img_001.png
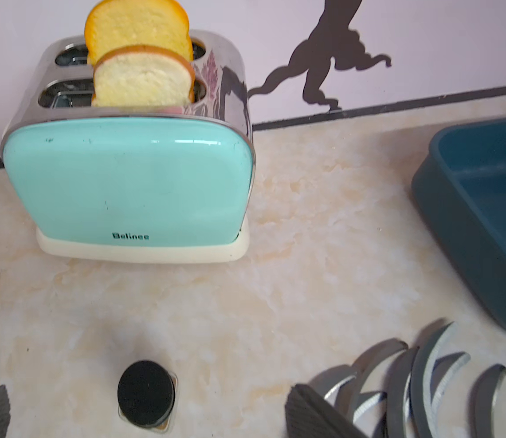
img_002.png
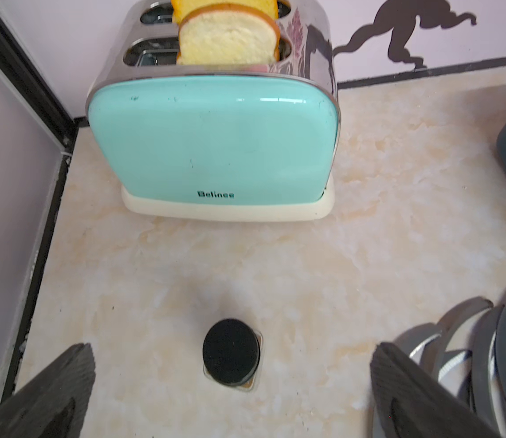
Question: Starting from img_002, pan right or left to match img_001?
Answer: right

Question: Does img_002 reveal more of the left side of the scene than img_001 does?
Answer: yes

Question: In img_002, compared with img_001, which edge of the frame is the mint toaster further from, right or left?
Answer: left

